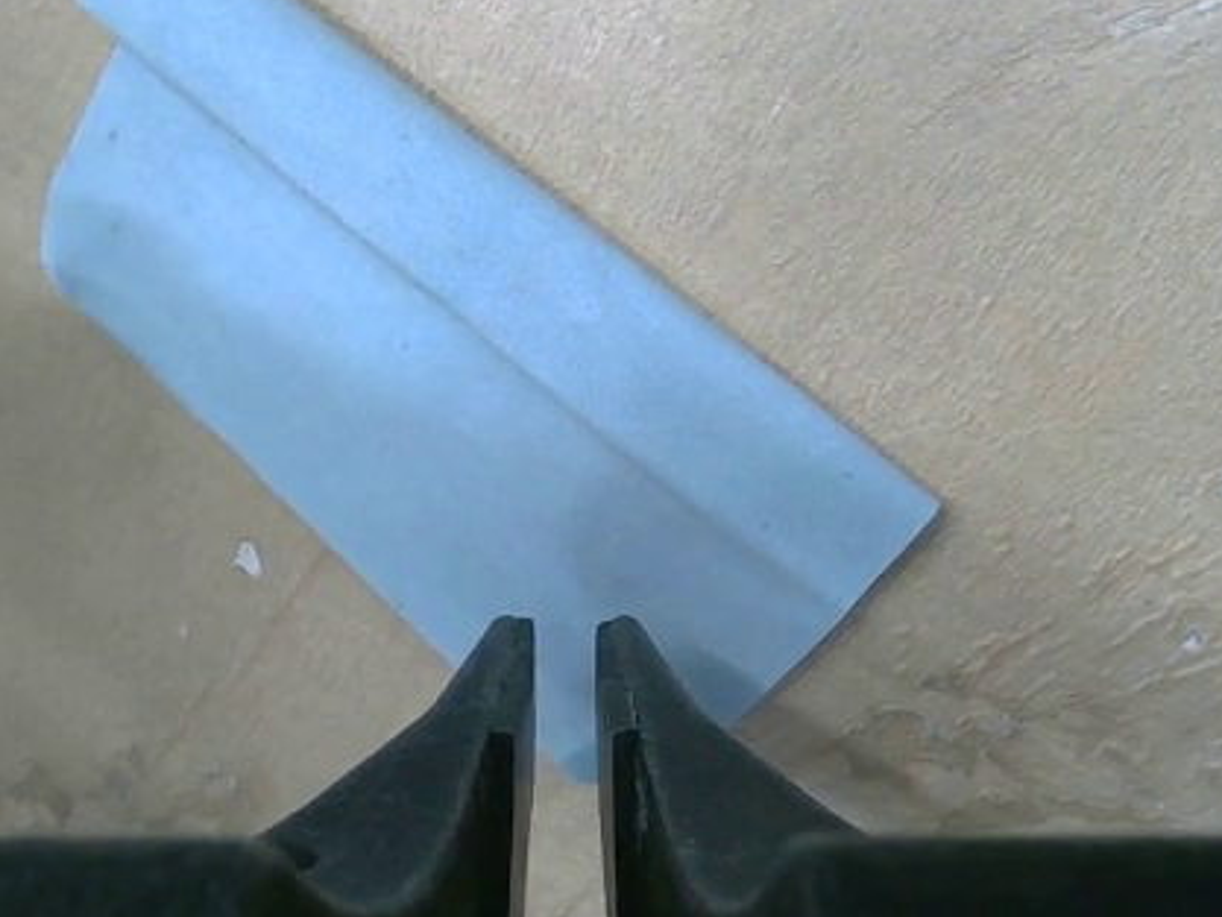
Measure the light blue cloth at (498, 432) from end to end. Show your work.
Physical size ~ 13.8 cm
Edge pixels: (89, 108), (792, 664)
Size in the image = sqrt((792 - 89)**2 + (664 - 108)**2) = 896 px
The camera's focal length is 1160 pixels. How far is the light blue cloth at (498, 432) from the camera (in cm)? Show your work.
Depth = focal length * physical size / size in the image = 1160 * 13.8 / 896 = 17.9 cm
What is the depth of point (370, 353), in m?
0.172
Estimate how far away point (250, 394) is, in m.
0.183
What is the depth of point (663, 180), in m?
0.151
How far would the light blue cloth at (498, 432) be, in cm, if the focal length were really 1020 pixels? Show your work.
Depth = focal length * physical size / size in the image = 1020 * 13.8 / 896 = 15.7 cm
